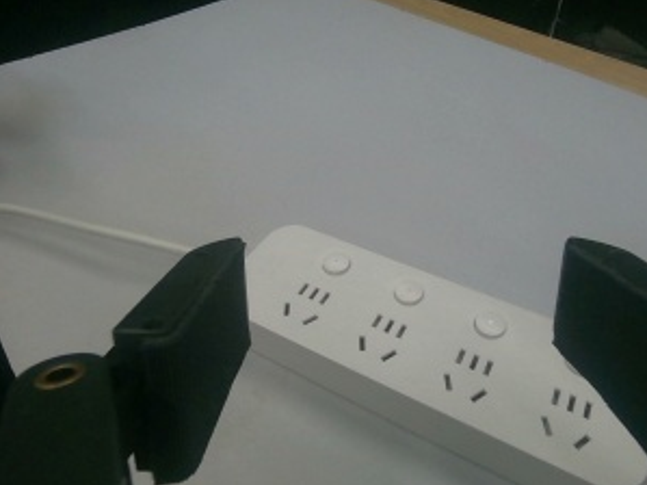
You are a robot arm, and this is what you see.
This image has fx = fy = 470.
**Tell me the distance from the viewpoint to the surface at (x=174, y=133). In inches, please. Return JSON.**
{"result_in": 15.9}

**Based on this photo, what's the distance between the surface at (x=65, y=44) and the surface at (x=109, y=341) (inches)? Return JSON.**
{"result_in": 17.8}

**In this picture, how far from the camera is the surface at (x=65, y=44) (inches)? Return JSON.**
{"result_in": 22.1}

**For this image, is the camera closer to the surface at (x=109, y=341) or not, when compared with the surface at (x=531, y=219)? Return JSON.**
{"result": true}

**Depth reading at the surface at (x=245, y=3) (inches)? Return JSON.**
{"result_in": 23.7}

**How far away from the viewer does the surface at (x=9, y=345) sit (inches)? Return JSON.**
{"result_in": 10.5}

